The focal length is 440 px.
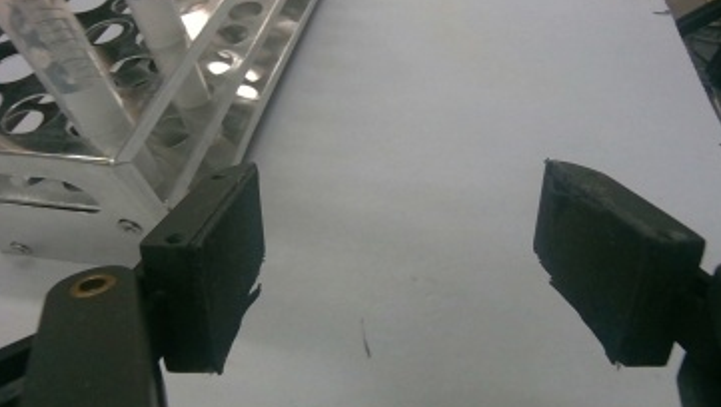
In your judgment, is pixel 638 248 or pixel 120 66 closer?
pixel 638 248

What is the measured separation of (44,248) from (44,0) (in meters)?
0.12

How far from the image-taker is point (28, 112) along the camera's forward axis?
14.3 cm

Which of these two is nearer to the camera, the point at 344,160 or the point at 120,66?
the point at 120,66

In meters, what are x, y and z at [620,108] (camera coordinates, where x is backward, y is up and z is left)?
(-0.223, 0.050, -0.136)

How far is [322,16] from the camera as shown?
0.30 meters

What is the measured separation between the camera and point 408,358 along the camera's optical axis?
0.16 meters

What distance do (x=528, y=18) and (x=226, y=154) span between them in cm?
21.5

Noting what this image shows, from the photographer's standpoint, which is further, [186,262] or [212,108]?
[212,108]

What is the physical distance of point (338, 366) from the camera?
0.523 feet

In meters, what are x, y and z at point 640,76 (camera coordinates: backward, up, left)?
(-0.237, 0.071, -0.156)

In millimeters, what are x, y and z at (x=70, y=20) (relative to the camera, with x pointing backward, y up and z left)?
(-118, 50, 79)

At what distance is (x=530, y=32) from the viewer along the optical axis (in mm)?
273

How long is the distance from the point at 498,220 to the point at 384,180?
0.183 feet

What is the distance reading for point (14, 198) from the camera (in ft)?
0.53

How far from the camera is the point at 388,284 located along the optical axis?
0.581 feet

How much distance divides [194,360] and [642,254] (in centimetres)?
7.6

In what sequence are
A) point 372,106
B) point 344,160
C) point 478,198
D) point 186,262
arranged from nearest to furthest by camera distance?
point 186,262, point 478,198, point 344,160, point 372,106

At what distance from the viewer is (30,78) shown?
0.506ft

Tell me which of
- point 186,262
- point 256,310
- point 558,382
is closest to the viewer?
point 186,262

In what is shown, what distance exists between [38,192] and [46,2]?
7.6 centimetres

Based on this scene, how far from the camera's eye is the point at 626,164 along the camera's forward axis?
201 mm

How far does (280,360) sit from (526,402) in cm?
8.8
